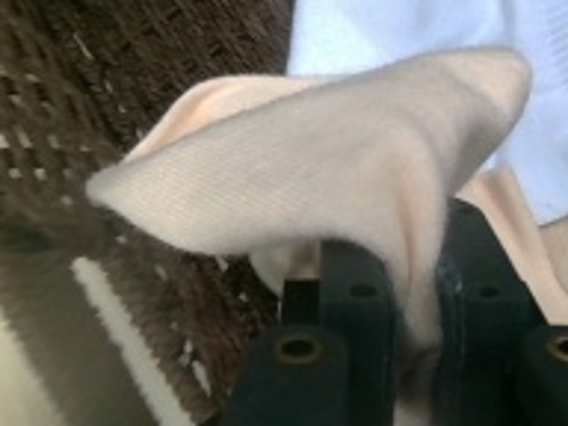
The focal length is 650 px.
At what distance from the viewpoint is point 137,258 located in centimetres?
20.5

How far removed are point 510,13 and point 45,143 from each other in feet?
0.53

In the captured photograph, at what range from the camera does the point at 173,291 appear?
207mm

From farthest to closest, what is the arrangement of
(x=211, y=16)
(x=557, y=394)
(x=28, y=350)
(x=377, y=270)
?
(x=211, y=16) > (x=28, y=350) > (x=377, y=270) > (x=557, y=394)

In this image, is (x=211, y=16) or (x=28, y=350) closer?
(x=28, y=350)

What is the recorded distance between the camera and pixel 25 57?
0.728 feet

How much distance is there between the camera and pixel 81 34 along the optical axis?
0.28 meters

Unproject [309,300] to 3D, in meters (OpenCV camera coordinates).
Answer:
(0.004, 0.013, 0.093)

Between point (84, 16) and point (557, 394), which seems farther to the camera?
point (84, 16)

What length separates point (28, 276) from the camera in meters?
0.16

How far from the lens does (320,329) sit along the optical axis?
7.5 cm

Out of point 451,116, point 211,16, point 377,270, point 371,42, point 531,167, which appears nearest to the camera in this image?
point 377,270

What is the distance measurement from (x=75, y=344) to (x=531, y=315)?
0.12 m

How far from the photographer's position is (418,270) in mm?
93

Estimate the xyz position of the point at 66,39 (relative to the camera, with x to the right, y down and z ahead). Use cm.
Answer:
(-9.0, -7.2, 27.5)

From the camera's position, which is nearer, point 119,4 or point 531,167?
point 531,167

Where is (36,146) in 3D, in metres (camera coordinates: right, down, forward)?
(-0.072, -0.020, 0.196)

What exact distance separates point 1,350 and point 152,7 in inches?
6.16

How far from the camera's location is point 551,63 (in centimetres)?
21.1

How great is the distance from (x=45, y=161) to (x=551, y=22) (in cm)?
16.9

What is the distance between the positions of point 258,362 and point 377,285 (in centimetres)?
2.0

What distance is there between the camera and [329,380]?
0.217 feet
